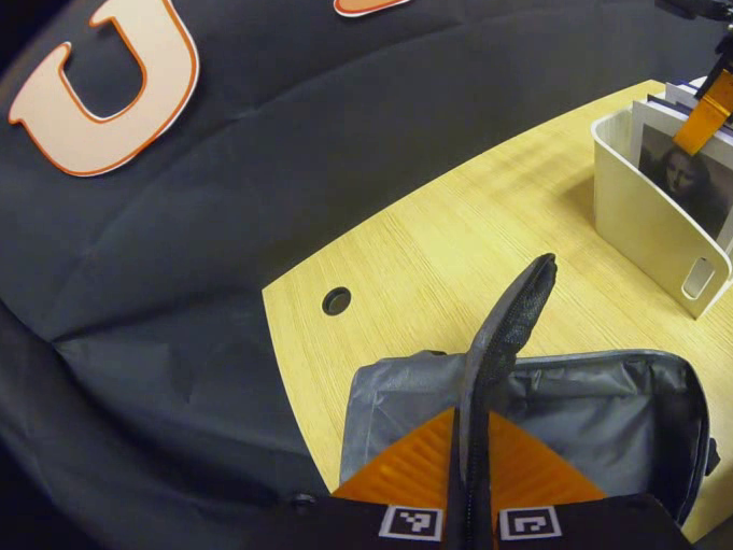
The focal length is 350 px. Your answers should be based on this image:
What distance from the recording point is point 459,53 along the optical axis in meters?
0.442

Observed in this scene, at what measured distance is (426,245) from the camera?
1.890 feet

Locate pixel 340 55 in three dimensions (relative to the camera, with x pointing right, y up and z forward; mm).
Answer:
(-63, 349, 400)

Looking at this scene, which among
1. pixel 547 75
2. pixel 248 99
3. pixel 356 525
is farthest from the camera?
pixel 547 75

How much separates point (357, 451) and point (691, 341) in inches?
18.34

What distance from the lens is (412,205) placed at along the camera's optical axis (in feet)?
2.144

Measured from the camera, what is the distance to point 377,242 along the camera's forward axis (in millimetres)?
636

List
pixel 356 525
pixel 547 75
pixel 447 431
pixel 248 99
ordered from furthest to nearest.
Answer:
pixel 547 75 > pixel 248 99 > pixel 447 431 > pixel 356 525

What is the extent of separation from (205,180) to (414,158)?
1.227 ft

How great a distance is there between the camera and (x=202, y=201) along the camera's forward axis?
511 millimetres

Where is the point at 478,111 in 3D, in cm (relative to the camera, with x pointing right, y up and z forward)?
(19.0, 35.2, 55.5)

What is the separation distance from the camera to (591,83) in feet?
1.798

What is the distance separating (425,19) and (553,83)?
0.343 meters

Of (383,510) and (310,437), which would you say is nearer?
(383,510)

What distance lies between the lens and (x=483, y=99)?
0.536 m

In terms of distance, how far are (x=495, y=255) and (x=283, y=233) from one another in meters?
0.379

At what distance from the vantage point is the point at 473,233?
0.547 metres

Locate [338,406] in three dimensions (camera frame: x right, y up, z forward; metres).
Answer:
(-0.051, -0.216, 0.476)

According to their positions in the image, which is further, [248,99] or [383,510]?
[248,99]

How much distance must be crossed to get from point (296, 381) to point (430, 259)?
0.318m

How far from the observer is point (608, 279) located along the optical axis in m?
0.389

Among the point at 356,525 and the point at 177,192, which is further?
the point at 177,192

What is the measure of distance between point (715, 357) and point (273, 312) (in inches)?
28.89
